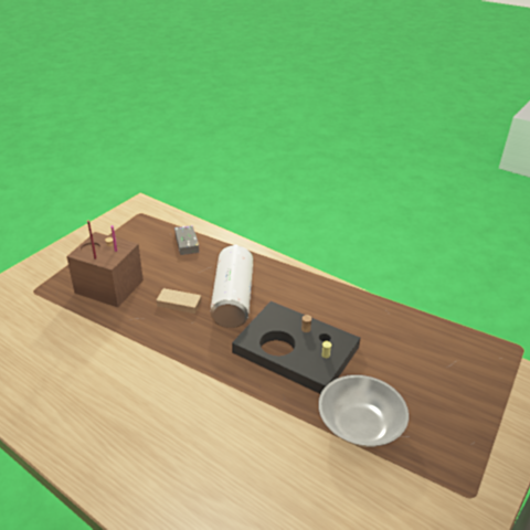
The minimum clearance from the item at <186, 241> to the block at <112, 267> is 8.4 cm.
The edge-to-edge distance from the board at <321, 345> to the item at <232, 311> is 0.7 cm.
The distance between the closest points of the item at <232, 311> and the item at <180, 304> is 2.2 cm.
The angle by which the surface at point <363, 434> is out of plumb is 90 degrees.
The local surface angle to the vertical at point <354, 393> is 43 degrees.
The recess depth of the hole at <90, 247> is 0.4 cm.
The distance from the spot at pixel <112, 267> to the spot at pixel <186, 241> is 17.8 cm.
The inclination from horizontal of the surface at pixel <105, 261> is 1 degree.
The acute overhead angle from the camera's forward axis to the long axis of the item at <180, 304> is 77 degrees.
